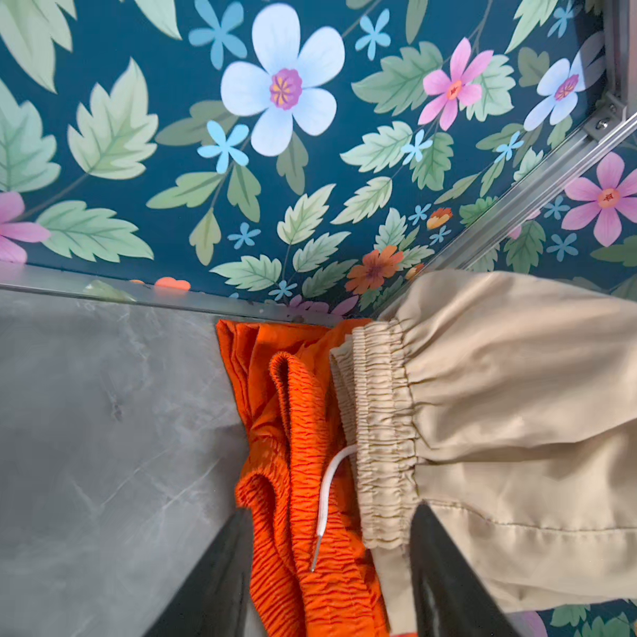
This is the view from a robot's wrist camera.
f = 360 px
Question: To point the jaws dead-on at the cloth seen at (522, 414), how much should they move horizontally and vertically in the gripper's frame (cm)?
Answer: 10.9 cm right / 4.7 cm down

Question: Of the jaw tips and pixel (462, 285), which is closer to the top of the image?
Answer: pixel (462, 285)

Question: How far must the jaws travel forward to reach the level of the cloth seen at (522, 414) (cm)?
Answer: 9.6 cm

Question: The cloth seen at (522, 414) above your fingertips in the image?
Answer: yes

